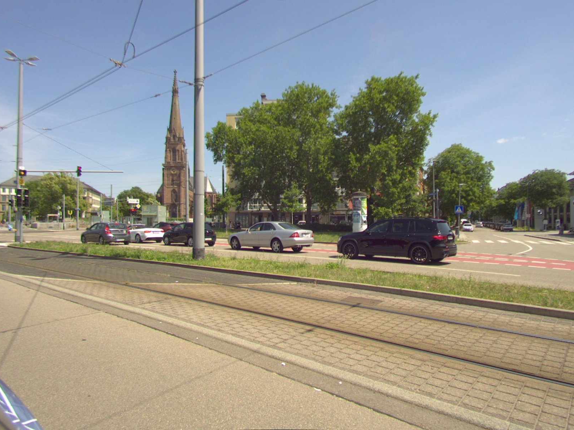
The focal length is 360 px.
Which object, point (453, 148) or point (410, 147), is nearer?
point (410, 147)

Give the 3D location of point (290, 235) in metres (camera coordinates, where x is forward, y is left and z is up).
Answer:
(16.81, -0.17, -0.93)

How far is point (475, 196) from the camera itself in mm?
67179

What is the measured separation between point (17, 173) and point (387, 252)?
27.9m

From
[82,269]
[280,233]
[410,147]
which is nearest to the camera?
[82,269]

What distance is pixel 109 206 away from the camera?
233 feet

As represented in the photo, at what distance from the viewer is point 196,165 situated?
476 inches

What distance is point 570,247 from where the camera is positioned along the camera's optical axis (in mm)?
24886

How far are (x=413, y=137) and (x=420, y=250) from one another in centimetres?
3193

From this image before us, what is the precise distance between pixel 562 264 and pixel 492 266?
3.30 m

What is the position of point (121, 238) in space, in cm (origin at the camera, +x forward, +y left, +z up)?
(2261, 1049, -147)

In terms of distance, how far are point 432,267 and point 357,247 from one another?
3.06 metres

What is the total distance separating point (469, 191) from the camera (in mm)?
67535

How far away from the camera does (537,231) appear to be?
70.0 m

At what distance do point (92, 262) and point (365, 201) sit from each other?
83.8 ft

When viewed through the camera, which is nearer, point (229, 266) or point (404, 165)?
point (229, 266)

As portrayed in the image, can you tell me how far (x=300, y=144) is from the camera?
4822 cm

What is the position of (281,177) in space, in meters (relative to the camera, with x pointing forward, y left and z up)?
(46.11, 0.77, 4.72)

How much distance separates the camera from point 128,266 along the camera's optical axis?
11.8 m

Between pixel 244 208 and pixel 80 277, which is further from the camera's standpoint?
pixel 244 208

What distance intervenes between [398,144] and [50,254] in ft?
117

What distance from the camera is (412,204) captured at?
38013 millimetres

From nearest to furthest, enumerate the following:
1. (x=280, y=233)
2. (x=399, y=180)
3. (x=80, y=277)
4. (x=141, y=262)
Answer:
(x=80, y=277) < (x=141, y=262) < (x=280, y=233) < (x=399, y=180)
